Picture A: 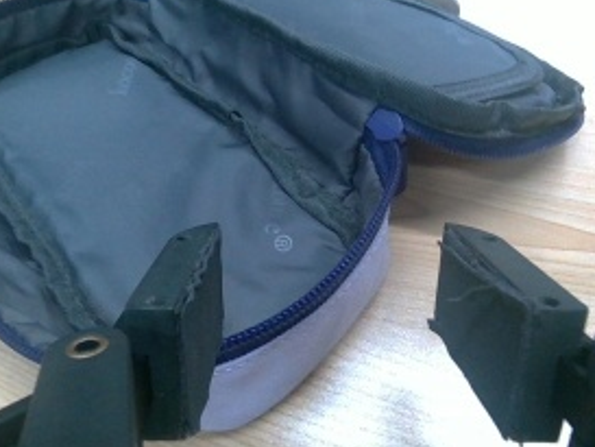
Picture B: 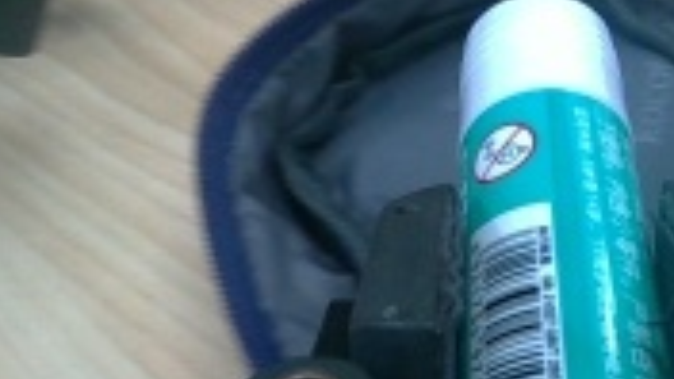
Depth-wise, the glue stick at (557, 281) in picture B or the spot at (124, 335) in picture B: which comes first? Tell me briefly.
The glue stick at (557, 281) in picture B, it seems.
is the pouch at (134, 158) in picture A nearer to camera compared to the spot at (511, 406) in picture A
No.
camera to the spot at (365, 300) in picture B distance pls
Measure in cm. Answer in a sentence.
The spot at (365, 300) in picture B sits about 7.6 centimeters away.
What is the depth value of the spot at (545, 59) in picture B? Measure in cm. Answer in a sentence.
The depth is 10.5 centimeters.
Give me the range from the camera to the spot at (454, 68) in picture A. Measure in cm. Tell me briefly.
Around 16.5 centimeters.
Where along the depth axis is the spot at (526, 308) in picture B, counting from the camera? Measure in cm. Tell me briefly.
About 8.0 centimeters from the camera.
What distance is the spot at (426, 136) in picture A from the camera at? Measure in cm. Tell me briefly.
About 15.1 centimeters.
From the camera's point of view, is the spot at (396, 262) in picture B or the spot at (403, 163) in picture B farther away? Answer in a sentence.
That's the spot at (403, 163) in picture B.
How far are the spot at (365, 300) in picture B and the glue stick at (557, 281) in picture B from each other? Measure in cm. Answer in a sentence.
The distance is about 1.9 centimeters.
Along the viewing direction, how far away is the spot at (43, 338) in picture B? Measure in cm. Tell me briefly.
Roughly 20.3 centimeters.
